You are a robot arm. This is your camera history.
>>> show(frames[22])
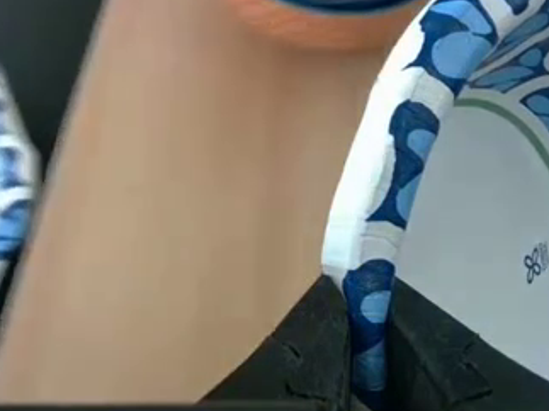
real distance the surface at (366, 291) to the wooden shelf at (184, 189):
7 in.
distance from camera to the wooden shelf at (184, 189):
10 in.
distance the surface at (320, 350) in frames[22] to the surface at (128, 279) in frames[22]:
7 in.
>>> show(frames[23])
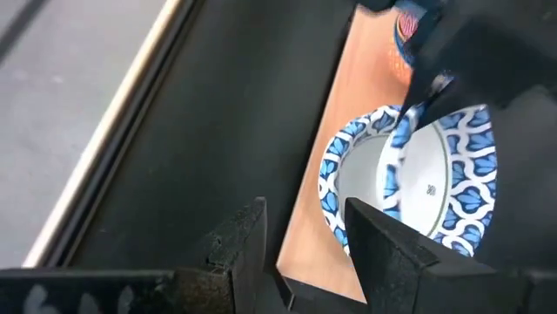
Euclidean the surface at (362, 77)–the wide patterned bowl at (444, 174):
6 in.
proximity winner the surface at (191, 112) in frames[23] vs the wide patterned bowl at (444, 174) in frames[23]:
The wide patterned bowl at (444, 174) in frames[23].
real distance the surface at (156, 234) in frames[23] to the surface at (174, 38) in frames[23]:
11 in.
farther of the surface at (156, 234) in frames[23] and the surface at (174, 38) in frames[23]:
The surface at (174, 38) in frames[23].
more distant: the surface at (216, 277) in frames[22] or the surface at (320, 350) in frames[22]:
The surface at (216, 277) in frames[22].
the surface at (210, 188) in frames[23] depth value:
14 in.
